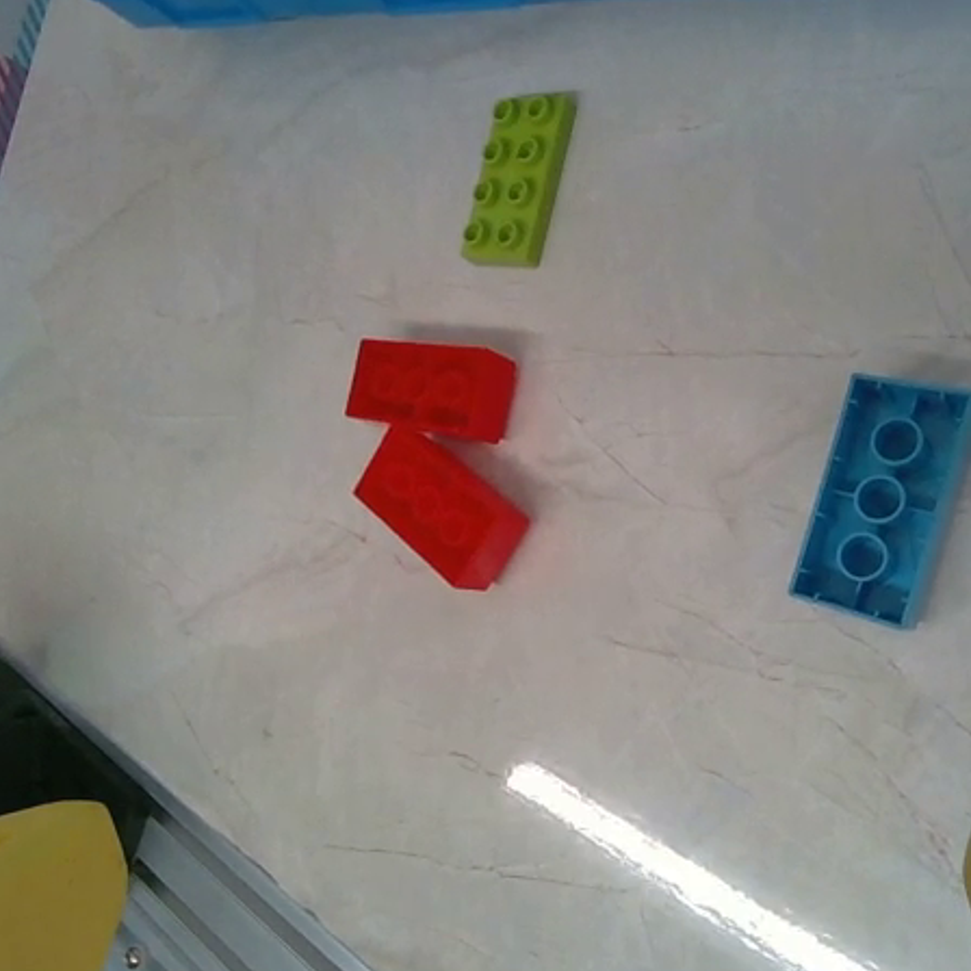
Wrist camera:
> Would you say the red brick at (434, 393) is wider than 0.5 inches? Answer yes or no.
yes
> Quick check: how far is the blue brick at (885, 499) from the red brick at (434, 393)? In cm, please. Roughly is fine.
16 centimetres
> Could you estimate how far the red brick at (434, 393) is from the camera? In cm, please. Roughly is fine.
32 centimetres
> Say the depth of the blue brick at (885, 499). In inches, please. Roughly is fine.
9 inches
